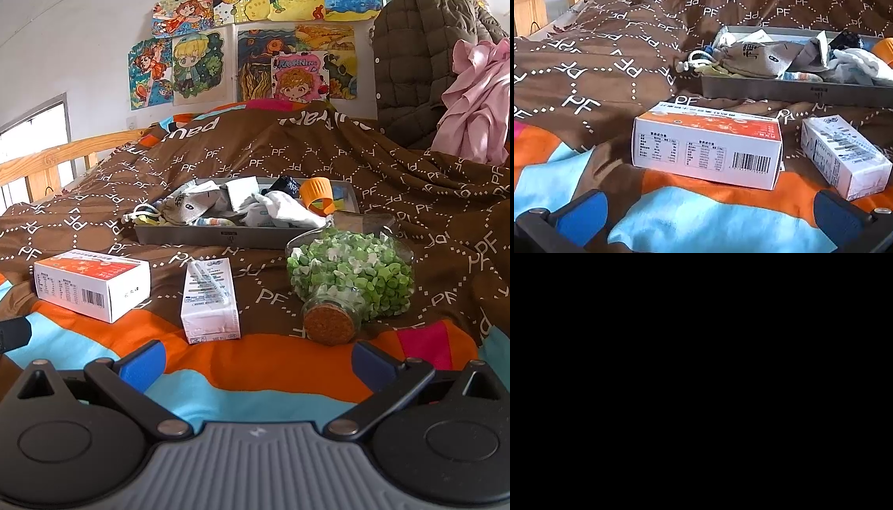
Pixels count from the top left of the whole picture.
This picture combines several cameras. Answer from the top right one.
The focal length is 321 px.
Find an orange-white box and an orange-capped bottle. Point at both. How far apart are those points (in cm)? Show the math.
Orange-white box: at (707, 145), depth: about 26.5 cm
Orange-capped bottle: at (890, 51), depth: about 41.7 cm
Gap across the image: about 29.5 cm
Depth gap = 41.7 - 26.5 = 15.2 cm
Total distance = sqrt(gap across the image^2 + depth gap^2) = sqrt(29.5^2 + 15.2^2) = 33.2 cm
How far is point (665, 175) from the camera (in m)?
0.259
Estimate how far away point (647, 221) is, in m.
0.212
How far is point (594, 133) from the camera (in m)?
0.320
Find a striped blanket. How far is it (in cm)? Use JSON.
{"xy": [514, 154], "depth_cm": 23.7}
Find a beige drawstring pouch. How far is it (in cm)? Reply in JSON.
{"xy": [752, 60], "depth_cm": 45.9}
